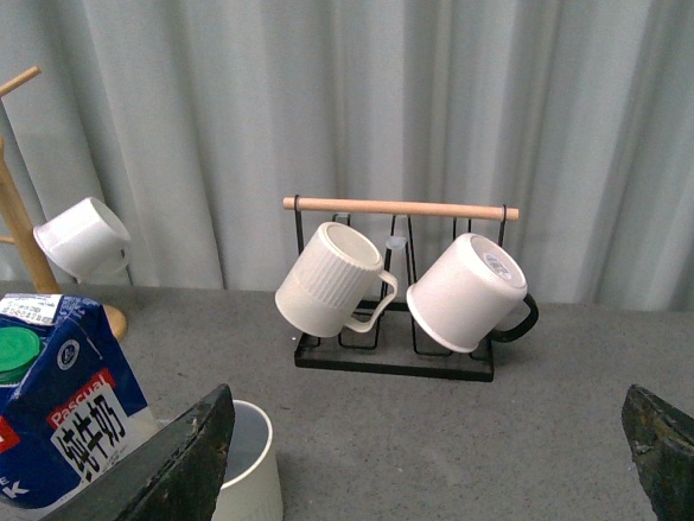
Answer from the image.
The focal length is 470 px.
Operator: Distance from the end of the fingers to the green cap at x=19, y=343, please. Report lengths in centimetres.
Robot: 20.2cm.
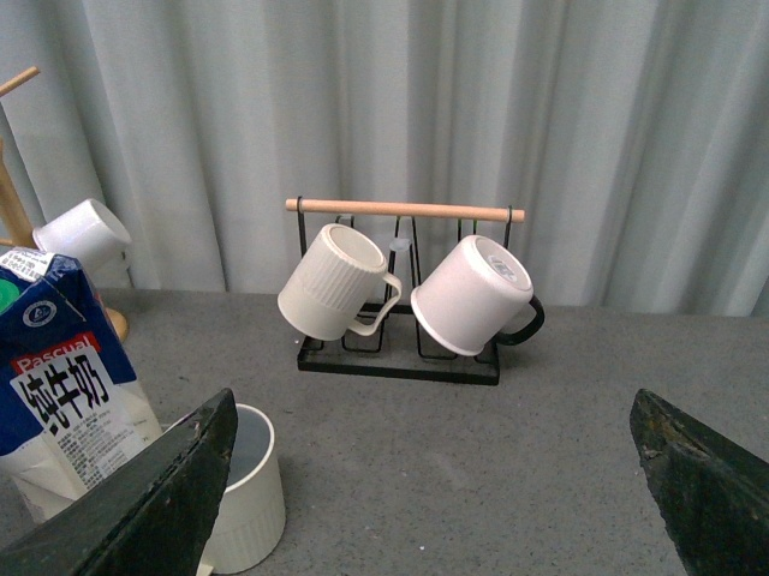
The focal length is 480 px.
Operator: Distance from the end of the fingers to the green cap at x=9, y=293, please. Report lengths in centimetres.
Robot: 20.0cm.
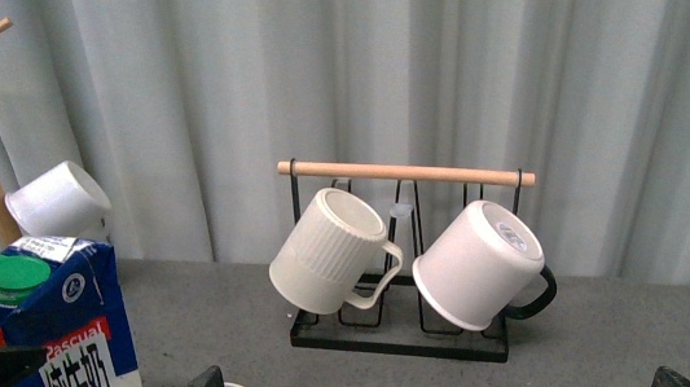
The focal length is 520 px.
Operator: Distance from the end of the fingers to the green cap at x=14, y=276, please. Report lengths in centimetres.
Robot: 25.7cm.
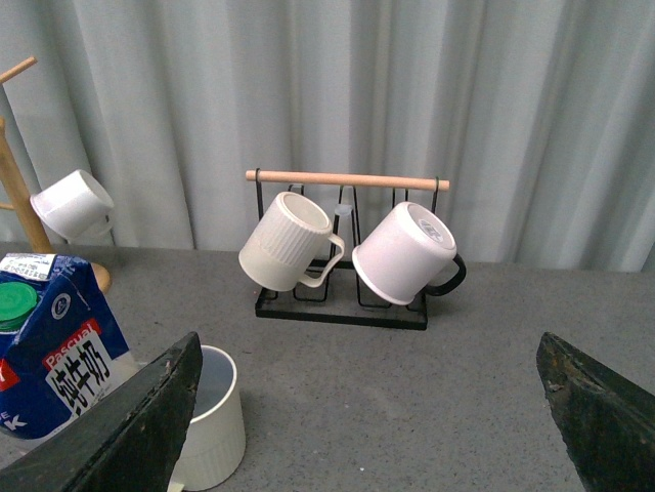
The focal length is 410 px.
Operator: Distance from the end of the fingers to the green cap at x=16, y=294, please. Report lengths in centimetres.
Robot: 20.1cm.
